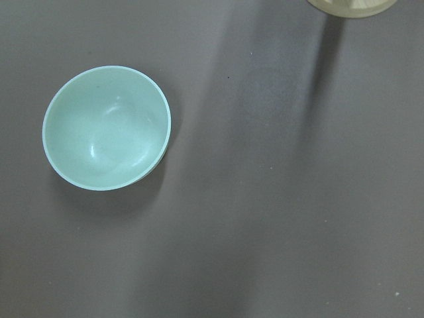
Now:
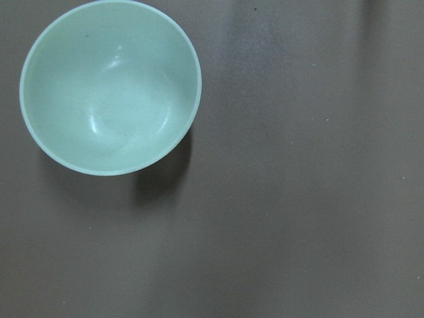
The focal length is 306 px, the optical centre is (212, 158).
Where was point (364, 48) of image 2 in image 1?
[308, 117]
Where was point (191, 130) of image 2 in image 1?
[164, 162]
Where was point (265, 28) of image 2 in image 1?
[234, 93]
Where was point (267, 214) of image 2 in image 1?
[214, 236]
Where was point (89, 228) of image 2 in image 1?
[77, 228]
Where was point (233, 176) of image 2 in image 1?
[193, 203]
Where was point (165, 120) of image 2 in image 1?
[148, 153]
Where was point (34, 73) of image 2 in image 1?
[56, 110]
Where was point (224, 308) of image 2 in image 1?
[170, 306]
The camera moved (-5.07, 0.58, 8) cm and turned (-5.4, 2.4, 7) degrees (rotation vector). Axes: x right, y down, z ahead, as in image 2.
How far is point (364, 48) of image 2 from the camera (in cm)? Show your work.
In image 1: (308, 117)
Lens distortion: small
With the camera's turn undone = (308, 117) rotated by (5.4, -2.4, -7) degrees = (288, 77)
Disparity in x = 288 - 364 = -76 px
Pixels from centre = 288 - 212 = 76 px
Depth = (focal length * move right - pixels from centre * move ahead) / disparity = (306 * (-5.07) - 76 * 8) / (-76) = (-1551.42 - 608) / (-76) = -2159.42 / (-76) = 28.4 cm
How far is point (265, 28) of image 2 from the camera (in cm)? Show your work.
In image 1: (234, 93)
Lens distortion: small
With the camera's turn undone = (234, 93) rotated by (5.4, -2.4, -7) degrees = (212, 61)
Disparity in x = 212 - 265 = -53 px
Pixels from centre = 212 - 212 = 0 px
Depth = (focal length * move right - pixels from centre * move ahead) / disparity = (306 * (-5.07) - 0 * 8) / (-53) = (-1551.42 - 0) / (-53) = -1551.42 / (-53) = 29.3 cm
